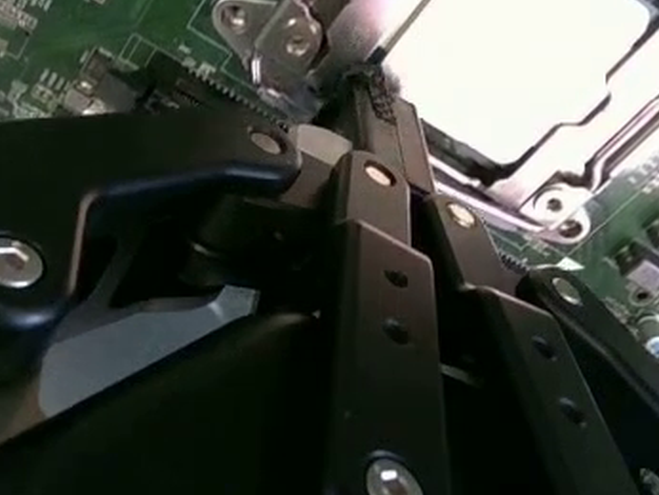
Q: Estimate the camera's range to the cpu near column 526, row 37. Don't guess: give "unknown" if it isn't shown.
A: 145 mm
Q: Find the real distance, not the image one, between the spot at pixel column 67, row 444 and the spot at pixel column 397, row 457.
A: 29 mm
